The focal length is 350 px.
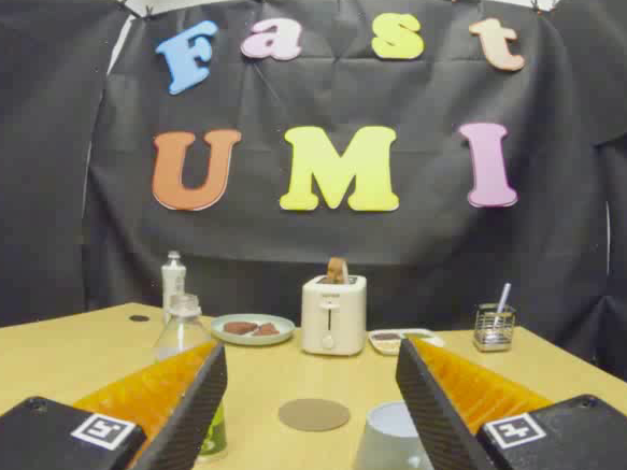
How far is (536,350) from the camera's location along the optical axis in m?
0.565

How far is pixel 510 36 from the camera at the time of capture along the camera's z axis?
0.939 m

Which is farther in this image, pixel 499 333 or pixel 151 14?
pixel 151 14

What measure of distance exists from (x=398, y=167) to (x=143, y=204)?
2.752 ft

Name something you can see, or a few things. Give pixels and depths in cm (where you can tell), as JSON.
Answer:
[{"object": "plate", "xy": [253, 329]}, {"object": "pale cup", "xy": [390, 450], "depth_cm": 22.6}, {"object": "round coaster", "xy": [313, 414], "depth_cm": 40.6}, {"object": "wire holder", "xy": [494, 327]}, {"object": "white toaster", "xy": [332, 314], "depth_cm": 67.7}, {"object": "small tray", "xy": [386, 342], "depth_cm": 71.7}]

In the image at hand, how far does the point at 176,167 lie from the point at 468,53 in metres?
1.121

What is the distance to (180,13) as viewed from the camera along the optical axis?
116.4cm

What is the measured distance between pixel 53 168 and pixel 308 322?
101.1 centimetres

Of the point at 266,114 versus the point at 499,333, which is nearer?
the point at 499,333

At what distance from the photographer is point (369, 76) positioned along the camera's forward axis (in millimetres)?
1014

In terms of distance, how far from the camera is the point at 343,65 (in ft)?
3.376

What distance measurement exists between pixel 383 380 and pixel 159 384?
0.506m

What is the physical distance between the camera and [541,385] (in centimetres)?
40.7

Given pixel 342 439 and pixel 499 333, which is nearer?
pixel 342 439

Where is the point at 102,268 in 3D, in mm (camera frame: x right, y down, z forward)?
(-736, 149, 1050)

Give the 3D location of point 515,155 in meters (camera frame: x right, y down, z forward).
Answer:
(0.630, -0.269, 0.915)

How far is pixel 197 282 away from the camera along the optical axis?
40.10 inches

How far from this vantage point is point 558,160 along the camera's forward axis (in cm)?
88.5
